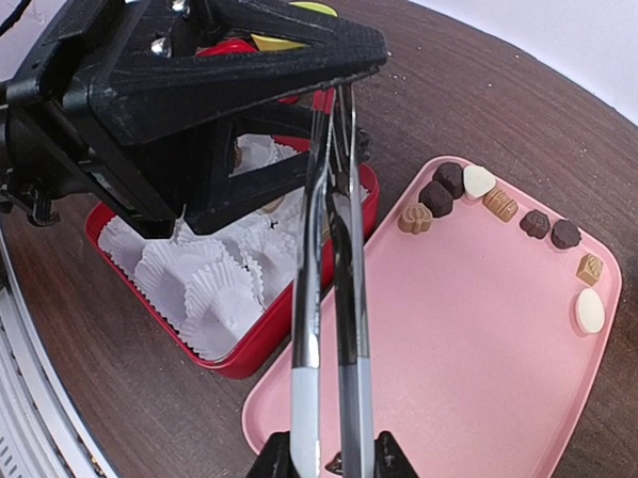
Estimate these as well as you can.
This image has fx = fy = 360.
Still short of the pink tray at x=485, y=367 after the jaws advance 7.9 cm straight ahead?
Yes.
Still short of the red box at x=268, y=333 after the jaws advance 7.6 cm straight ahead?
Yes.
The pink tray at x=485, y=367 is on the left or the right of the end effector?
Right.
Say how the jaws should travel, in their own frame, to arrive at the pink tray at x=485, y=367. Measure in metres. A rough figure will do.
Right by 0.12 m, down by 0.09 m and forward by 0.13 m.
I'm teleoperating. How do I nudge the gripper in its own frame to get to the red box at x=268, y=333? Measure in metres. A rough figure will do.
Left by 0.04 m, down by 0.06 m and forward by 0.13 m.
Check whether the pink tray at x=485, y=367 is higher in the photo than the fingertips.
Yes.
